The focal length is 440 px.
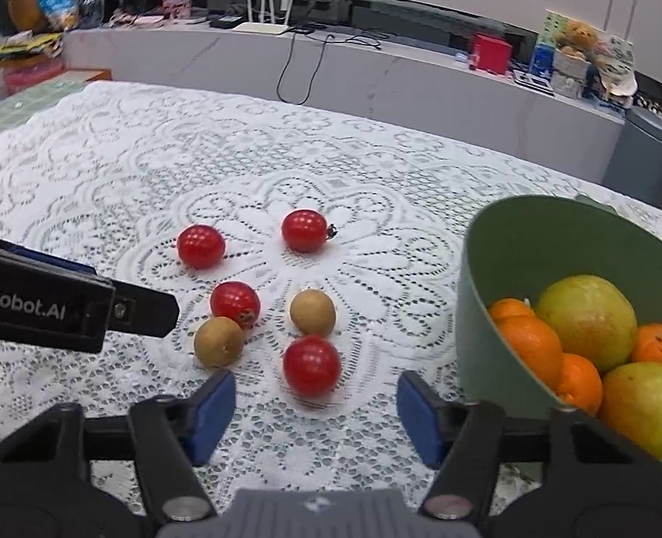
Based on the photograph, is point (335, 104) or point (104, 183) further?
point (335, 104)

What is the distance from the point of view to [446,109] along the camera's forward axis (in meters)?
1.466

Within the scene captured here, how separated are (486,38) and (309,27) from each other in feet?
2.231

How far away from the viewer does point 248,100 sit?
568mm

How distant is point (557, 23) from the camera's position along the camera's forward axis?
4.421 feet

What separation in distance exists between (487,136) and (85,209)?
4.714 feet

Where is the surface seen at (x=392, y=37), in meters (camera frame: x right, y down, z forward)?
(0.247, -0.915, 1.591)

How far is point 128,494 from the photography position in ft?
0.550

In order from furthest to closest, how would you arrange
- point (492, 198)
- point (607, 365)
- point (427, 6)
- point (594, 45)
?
point (427, 6) > point (594, 45) > point (492, 198) > point (607, 365)

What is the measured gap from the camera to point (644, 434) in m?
0.170

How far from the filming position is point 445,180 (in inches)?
17.33

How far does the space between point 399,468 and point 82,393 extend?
168 mm

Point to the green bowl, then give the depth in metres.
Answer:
(563, 242), 0.270 metres

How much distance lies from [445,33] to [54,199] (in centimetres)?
165.9

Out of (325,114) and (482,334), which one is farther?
(325,114)

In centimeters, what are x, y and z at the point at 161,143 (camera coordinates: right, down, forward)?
(-18.1, -13.5, 44.3)

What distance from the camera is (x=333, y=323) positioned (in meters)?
0.254

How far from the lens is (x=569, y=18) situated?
1.322 m
